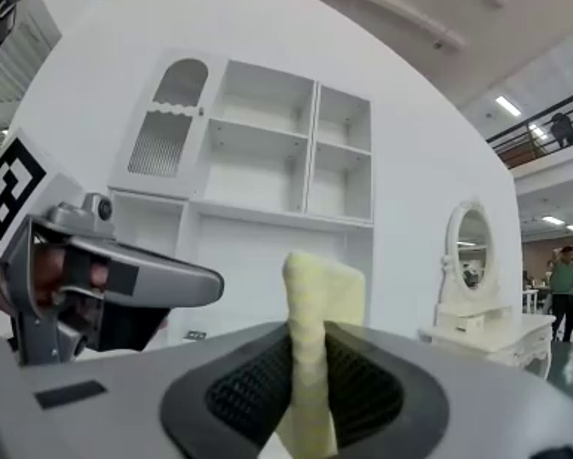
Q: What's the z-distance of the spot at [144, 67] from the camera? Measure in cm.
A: 93.4 cm
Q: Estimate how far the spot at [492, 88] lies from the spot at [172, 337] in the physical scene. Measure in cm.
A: 572.7 cm
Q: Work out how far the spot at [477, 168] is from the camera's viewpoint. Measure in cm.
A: 141.8 cm
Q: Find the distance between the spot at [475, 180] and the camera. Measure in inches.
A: 54.8 in
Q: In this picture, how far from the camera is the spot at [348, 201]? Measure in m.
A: 1.066 m
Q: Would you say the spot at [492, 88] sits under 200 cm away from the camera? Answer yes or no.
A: no
